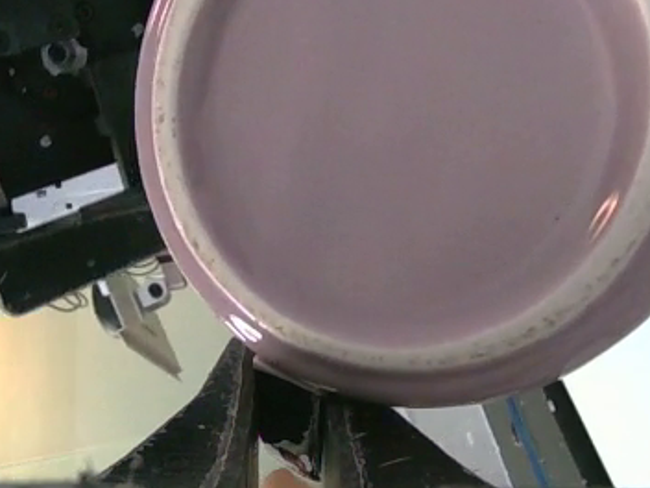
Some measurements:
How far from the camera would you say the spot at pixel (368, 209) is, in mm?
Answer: About 99 millimeters.
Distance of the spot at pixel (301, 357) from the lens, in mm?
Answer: I'd estimate 101 millimeters.
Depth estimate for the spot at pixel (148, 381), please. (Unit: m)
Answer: The camera is 2.280 meters from the spot at pixel (148, 381).
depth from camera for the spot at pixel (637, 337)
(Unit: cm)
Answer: 30.5 centimeters, roughly.
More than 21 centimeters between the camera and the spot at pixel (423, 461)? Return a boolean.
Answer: False
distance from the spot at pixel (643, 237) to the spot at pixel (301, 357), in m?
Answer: Roughly 0.047 meters in a straight line.
